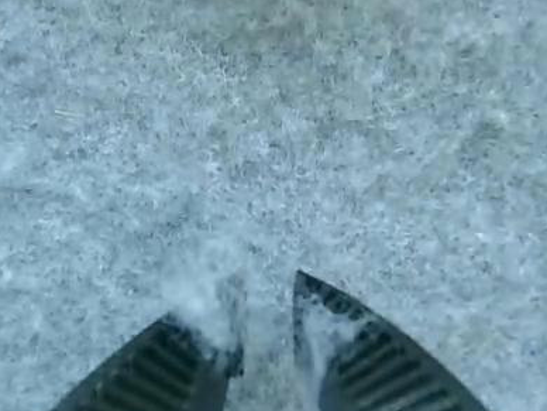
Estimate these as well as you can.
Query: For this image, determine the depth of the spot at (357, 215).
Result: About 12.9 cm
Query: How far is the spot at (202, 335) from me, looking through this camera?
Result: About 11.7 cm
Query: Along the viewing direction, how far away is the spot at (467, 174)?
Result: About 12.8 cm
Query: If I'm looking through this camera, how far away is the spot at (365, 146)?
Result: About 13.0 cm
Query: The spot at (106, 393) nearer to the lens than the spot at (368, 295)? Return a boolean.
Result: True
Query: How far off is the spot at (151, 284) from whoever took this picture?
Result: About 13.3 cm
